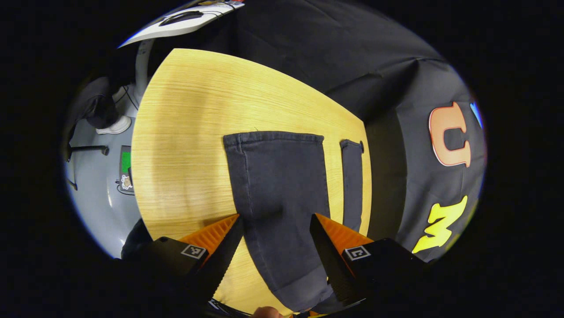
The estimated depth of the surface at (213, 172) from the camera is 0.130 m.
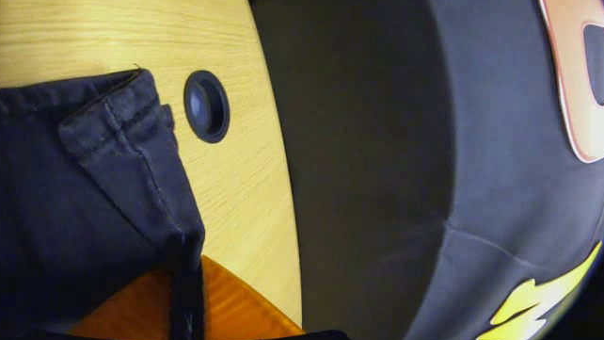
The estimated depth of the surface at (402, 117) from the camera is 0.265 m.
